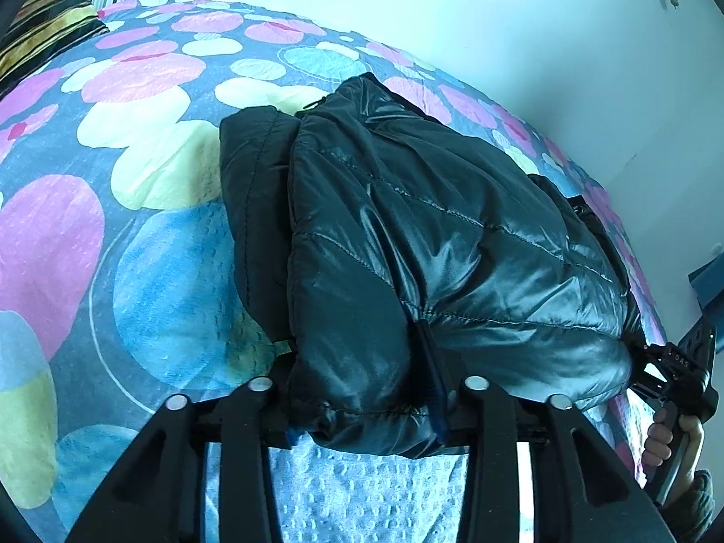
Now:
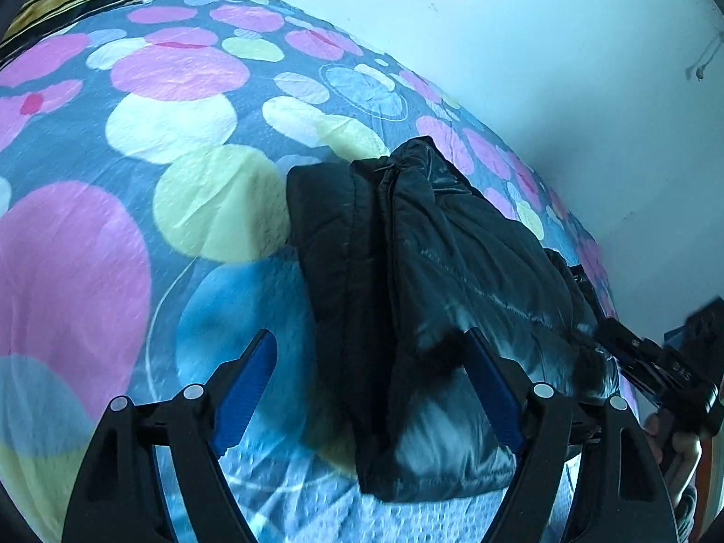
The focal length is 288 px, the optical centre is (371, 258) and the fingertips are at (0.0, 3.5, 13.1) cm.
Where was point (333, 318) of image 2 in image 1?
[239, 231]
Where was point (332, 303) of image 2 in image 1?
[237, 217]
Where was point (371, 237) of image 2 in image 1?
[282, 153]
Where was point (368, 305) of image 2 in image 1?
[268, 209]
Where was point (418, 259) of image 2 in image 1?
[313, 156]
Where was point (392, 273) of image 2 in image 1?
[291, 174]
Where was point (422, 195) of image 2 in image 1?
[334, 108]
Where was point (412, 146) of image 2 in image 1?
[347, 81]
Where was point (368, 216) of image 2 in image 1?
[282, 138]
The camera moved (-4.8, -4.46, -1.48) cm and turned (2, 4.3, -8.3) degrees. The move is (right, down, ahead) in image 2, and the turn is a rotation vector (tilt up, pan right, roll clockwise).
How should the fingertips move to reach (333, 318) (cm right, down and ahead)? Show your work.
Match in image 1: (239, 231)
Lens distortion: small
With the camera's turn undone = (239, 231) rotated by (-2, -4.3, 8.3) degrees = (217, 219)
Shift in x = 217 - 333 = -116 px
Pixels from centre = 217 - 371 = -154 px
Depth = (focal length * move right - pixels from centre * move ahead) / shift = (288 * (-4.8) - (-154) * (-1.48)) / (-116) = (-1382.4 - 227.92) / (-116) = -1610.32 / (-116) = 13.9 cm
Right of the camera = (x - centre x) * depth / focal length = (333 - 371) * 13.9 / 288 = -1.8 cm
Down from the camera = (y - centre y) * depth / focal length = (318 - 258) * 13.9 / 288 = 2.9 cm
Offset = (right, down, depth) - fingertips = (-1.8, 2.9, 13.9) - (0.0, 3.5, 13.1) = (-1.8, -0.6, 0.8) cm
Between the fingers? maybe
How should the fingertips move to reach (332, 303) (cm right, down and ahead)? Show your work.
Match in image 1: (237, 217)
Lens distortion: too large to triangulate
Estimated depth ≈ 13.2 cm
Right of the camera = (x - centre x) * depth / focal length = (332 - 371) * 13.2 / 288 = -1.8 cm
Down from the camera = (y - centre y) * depth / focal length = (303 - 258) * 13.2 / 288 = 2.1 cm
Offset = (right, down, depth) - fingertips = (-1.8, 2.1, 13.2) - (0.0, 3.5, 13.1) = (-1.8, -1.4, 0.1) cm
Between the fingers? maybe
